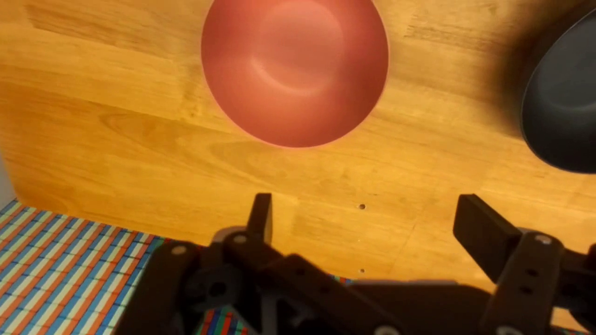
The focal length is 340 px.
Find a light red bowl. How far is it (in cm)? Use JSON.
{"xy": [294, 52], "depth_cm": 36.0}
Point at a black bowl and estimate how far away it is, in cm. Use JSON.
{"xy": [559, 83], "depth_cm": 34.6}
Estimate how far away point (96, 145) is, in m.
0.462
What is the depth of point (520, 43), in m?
0.332
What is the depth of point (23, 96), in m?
0.432
